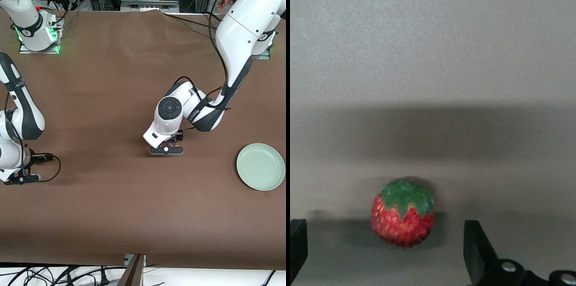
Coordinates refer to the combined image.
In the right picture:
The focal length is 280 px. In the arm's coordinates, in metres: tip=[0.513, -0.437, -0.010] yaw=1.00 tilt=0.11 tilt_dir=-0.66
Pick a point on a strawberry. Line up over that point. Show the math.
Strawberry: pixel (402, 213)
Spot straight below the gripper: (385, 228)
Offset right in the picture ≈ 0.010 m
Offset up in the picture ≈ 0.021 m
Picture right, in the arm's axes = (cos(yaw), sin(yaw)) = (cos(1.00), sin(1.00)) = (0.540, 0.841)
Picture up, in the arm's axes = (-sin(yaw), cos(yaw)) = (-0.841, 0.540)
Move = offset right × picture right + offset up × picture up = 0.010 × (0.540, 0.841) + 0.021 × (-0.841, 0.540) = (-0.012, 0.020) m
Target = tip + move = (0.513, -0.437) + (-0.012, 0.020) = (0.501, -0.417) m
Distance to move = √((-0.012)² + 0.020²) = 0.023 m
Already lined up (within 0.02 m)? 0.023 ≥ 0.02, so no
